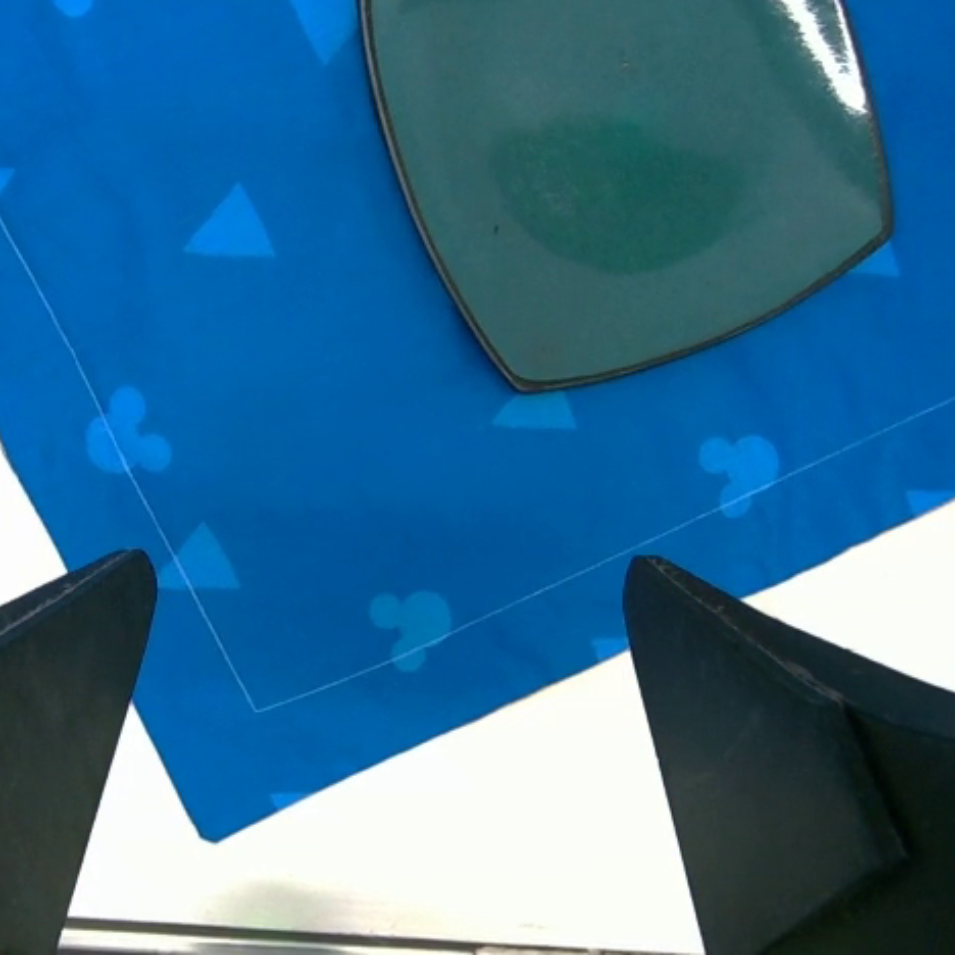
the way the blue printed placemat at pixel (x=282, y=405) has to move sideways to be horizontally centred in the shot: right.
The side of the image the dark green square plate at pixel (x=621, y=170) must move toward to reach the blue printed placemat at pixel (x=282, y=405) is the left.
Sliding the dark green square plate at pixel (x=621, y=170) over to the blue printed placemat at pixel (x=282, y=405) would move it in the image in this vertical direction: down.
